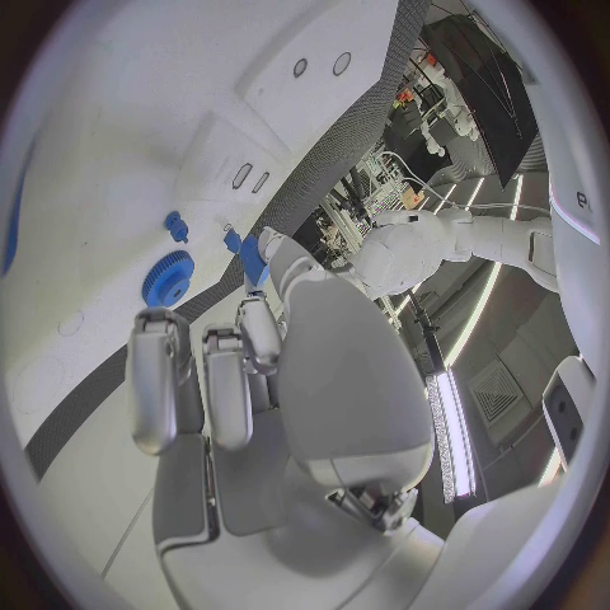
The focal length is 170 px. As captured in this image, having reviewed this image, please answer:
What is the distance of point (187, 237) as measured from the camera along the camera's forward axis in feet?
0.470

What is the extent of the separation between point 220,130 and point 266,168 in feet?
0.281

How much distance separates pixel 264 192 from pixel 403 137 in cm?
211.0

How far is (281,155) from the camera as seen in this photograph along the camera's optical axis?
165 mm

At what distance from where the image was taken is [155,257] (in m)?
0.120

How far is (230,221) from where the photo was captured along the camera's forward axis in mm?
197

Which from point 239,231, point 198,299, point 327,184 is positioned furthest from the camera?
point 327,184

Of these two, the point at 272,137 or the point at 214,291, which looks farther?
the point at 214,291

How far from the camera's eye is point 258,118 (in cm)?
10.0

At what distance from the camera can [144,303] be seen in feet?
0.472

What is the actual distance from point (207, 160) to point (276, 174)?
0.116 metres

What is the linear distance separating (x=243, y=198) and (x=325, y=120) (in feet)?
0.422

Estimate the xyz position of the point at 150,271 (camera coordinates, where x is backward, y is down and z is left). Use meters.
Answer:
(-0.125, -0.025, 0.138)

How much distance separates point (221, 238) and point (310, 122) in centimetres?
15.9

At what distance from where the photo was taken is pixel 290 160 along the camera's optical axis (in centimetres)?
18.9

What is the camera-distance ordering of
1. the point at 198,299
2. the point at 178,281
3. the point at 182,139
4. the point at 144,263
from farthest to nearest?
the point at 198,299, the point at 178,281, the point at 144,263, the point at 182,139

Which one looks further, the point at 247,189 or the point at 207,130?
the point at 247,189

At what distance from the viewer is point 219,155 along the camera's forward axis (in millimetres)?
101

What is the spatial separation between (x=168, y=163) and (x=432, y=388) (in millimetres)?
803

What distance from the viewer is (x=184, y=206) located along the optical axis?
0.365ft

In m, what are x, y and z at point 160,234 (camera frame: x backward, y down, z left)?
(-0.108, -0.045, 0.111)

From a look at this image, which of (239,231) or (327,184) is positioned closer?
(239,231)

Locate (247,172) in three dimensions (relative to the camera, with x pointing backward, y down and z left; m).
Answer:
(-0.144, -0.103, 0.050)
